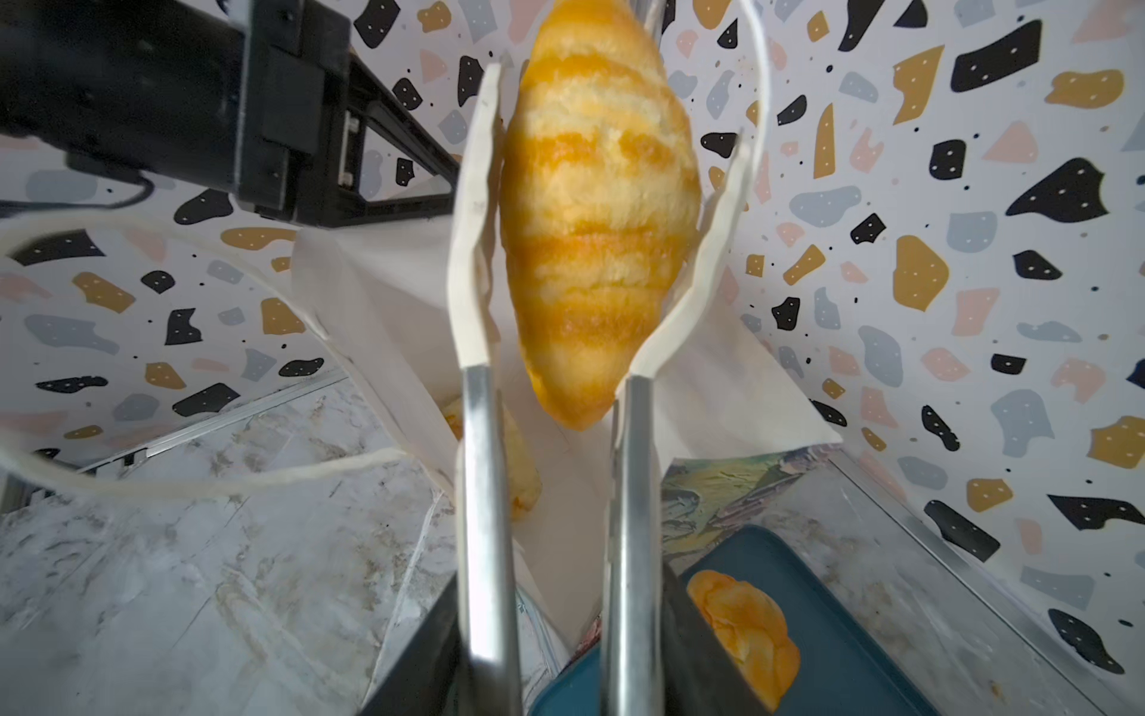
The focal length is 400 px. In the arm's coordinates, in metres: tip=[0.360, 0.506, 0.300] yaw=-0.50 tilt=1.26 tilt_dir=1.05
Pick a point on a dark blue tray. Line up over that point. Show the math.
Dark blue tray: pixel (848, 679)
Spot straight below the gripper: below the image
Offset right in the image ≈ 0.236 m
Offset up in the image ≈ 0.020 m
Image right, in the arm's axes = (cos(yaw), sin(yaw)) = (cos(-0.50), sin(-0.50)) = (0.878, -0.479)
Image up, in the arm's axes = (-sin(yaw), cos(yaw)) = (0.479, 0.878)
Move = offset right × image right + offset up × image up = 0.236 × (0.878, -0.479) + 0.020 × (0.479, 0.878) = (0.217, -0.095) m
New position = tip + move = (0.360, 0.506) + (0.217, -0.095) = (0.577, 0.411) m
Length of the move = √(0.217² + (-0.095)²) = 0.237 m
Lined up before moving (within 0.02 m)? 0.237 ≥ 0.02, so no
